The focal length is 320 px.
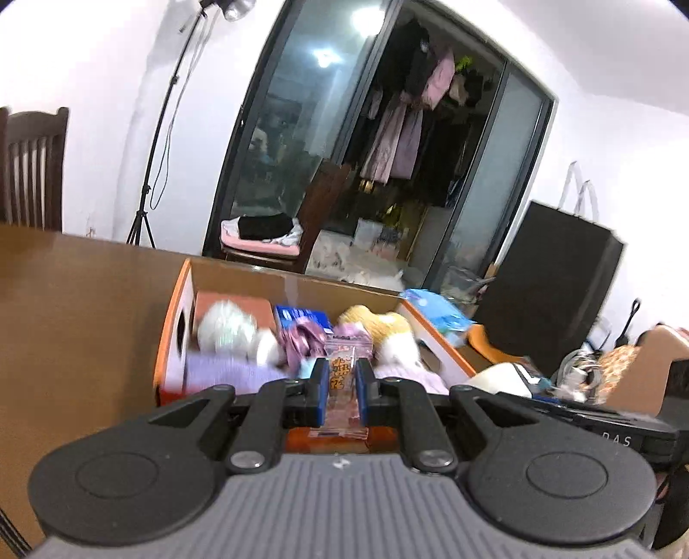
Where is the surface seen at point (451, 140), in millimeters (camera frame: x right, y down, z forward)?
(1161, -1589, 3058)

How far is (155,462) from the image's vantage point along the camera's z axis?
0.174 feet

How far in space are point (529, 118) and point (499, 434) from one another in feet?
9.821

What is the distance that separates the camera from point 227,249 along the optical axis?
57.29 inches

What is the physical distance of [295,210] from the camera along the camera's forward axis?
2061 millimetres

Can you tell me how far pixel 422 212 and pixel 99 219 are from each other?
334.8 cm

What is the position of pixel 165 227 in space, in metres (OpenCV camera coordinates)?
(-1.009, -0.346, 1.599)

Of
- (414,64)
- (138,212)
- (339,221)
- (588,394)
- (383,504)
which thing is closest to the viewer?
(383,504)

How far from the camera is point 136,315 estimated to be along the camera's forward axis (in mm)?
338

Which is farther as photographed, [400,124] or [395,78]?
[400,124]

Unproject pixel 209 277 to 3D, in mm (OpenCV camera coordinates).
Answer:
(-172, -14, 388)

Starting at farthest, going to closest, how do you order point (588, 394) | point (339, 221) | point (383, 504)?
point (339, 221), point (588, 394), point (383, 504)

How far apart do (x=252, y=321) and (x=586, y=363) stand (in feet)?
1.955

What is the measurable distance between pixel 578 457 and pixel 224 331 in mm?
301

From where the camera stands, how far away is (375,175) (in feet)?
9.982

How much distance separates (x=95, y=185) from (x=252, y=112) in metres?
0.939

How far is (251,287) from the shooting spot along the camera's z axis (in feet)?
1.361

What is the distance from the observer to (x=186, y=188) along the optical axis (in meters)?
1.552

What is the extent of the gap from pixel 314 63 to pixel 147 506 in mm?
2075

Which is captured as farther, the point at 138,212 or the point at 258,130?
the point at 258,130

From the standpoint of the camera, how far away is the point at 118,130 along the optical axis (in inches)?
45.48

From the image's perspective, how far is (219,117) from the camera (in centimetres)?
144.6

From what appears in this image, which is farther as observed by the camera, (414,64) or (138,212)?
(414,64)
